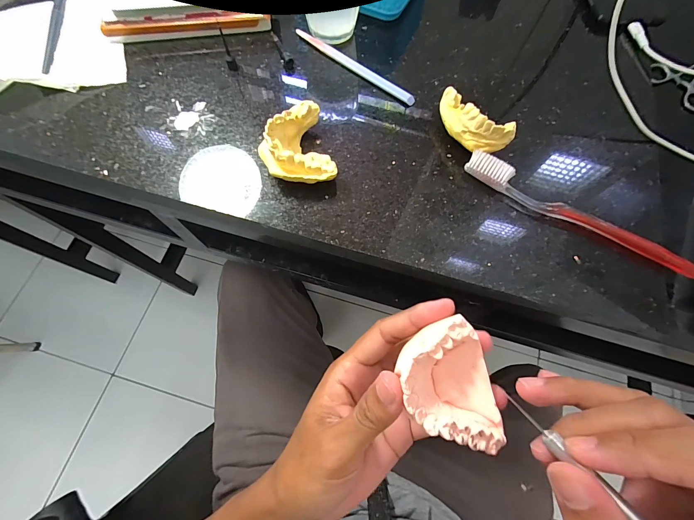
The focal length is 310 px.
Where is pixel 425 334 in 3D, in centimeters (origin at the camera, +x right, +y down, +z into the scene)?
(4.2, 4.0, 16.6)

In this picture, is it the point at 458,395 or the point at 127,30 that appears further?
the point at 127,30

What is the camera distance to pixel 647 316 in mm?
226

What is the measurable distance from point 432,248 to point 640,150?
0.716 ft

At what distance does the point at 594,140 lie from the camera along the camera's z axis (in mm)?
278

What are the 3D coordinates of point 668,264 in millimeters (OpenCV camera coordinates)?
(242, 4, 233)

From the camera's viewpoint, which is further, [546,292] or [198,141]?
[198,141]

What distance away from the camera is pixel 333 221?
9.55 inches

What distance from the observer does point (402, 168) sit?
0.261 meters

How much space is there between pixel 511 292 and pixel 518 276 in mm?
14

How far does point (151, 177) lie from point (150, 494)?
0.515 m

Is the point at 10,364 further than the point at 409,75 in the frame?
Yes

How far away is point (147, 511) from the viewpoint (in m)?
0.479

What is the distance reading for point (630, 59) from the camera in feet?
1.063

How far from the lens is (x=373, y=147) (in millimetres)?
268

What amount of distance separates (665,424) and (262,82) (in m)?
0.349

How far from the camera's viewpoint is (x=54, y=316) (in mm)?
1133

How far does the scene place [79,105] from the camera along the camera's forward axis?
0.897 feet

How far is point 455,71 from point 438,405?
0.979 ft

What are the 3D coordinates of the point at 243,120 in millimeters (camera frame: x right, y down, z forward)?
(-92, -123, 273)

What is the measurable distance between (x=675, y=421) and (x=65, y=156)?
1.337 ft

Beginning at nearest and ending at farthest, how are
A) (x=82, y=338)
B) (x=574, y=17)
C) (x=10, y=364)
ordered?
(x=574, y=17) < (x=10, y=364) < (x=82, y=338)

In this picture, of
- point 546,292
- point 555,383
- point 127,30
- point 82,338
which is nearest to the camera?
point 555,383
